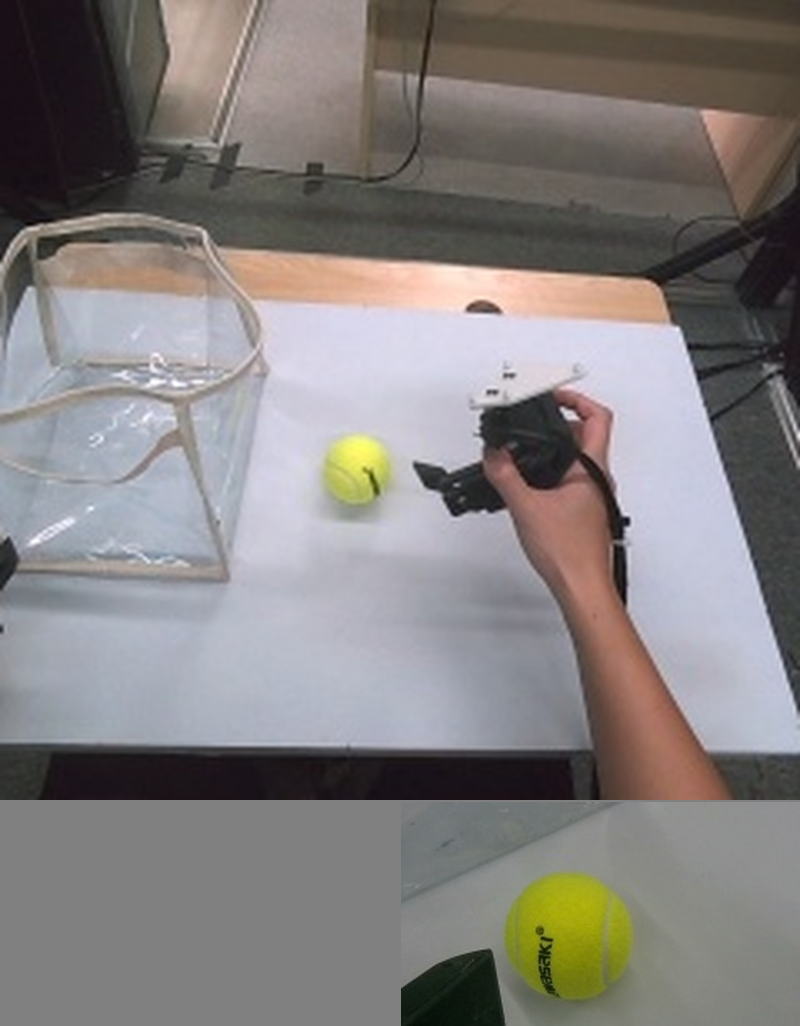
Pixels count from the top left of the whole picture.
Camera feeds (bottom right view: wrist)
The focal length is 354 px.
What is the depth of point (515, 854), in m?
0.264
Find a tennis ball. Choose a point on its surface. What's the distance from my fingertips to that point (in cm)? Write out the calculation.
Where the fingertips would meet: pixel (678, 987), depth ≈ 11.2 cm
Tennis ball: pixel (568, 935), depth ≈ 16.1 cm
Ahead = object depth - fingertip depth = 16.1 - 11.2 = 4.9 cm
Right of the fingertips ≈ -4.6 cm
Down from the fingertips ≈ -2.1 cm
Total distance = √(ahead² + right² + down²) = √(4.9² + (-4.6)² + (-2.1)²) = 7.0 cm
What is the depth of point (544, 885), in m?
0.169
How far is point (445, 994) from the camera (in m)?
0.067
